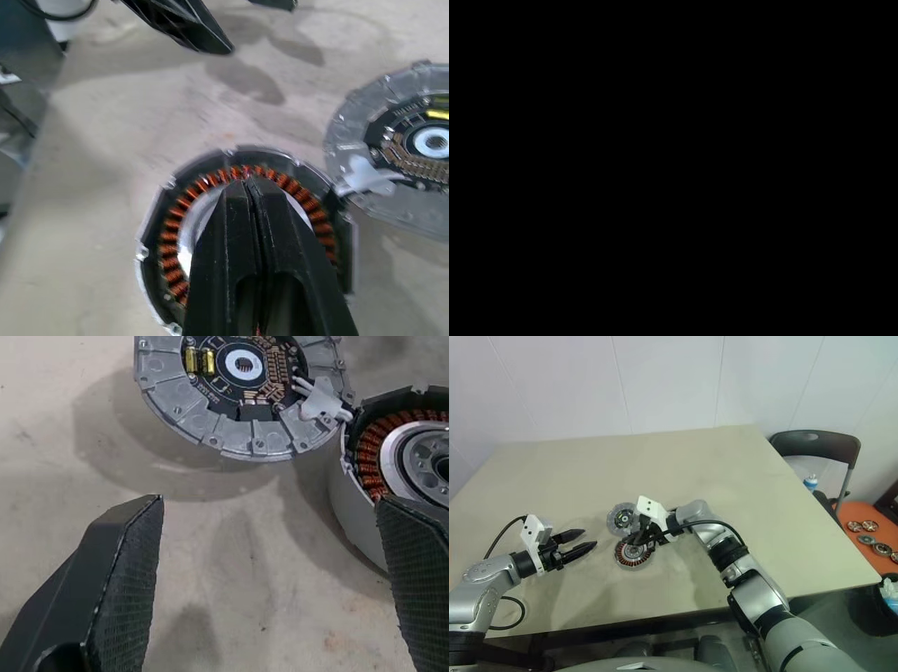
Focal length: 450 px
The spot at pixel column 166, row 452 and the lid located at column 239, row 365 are 5 centimeters apart.
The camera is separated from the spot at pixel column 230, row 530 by 16 centimeters.
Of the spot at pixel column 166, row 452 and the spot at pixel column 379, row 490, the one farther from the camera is the spot at pixel column 166, row 452.
